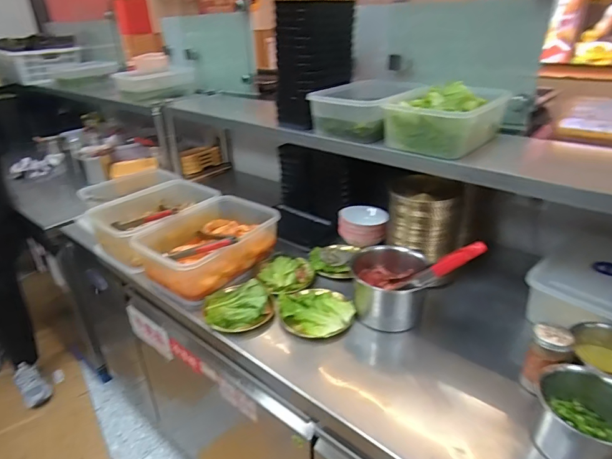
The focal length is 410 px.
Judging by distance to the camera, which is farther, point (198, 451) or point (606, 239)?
point (198, 451)

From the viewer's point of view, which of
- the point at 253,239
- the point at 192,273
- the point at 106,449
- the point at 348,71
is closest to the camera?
the point at 192,273

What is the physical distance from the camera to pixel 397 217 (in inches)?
39.51

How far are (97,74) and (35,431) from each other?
64.19 inches

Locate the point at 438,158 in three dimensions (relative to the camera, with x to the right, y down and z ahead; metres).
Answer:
(0.292, -0.157, 0.931)

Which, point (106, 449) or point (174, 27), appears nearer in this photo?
point (106, 449)

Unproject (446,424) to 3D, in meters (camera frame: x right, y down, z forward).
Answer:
(0.250, 0.347, 0.748)

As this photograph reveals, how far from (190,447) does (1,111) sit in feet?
6.681

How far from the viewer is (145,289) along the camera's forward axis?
1.078 m

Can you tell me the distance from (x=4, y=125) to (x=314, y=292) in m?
2.195

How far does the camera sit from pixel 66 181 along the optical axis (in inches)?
84.53

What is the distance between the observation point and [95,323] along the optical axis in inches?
61.05

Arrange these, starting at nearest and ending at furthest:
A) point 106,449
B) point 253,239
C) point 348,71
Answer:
point 253,239 < point 348,71 < point 106,449

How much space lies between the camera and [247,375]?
86.1 cm

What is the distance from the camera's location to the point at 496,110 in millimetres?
994

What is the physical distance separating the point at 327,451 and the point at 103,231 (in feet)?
2.540

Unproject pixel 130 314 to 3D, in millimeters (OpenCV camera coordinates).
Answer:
(-513, 248, 1176)

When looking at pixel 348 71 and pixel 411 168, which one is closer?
pixel 411 168

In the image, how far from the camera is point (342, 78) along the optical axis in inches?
49.55

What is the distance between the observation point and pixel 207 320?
908 mm

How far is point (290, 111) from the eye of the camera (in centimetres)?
115.9

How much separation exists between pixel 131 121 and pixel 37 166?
22.42 inches

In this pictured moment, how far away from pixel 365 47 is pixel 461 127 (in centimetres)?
51.6
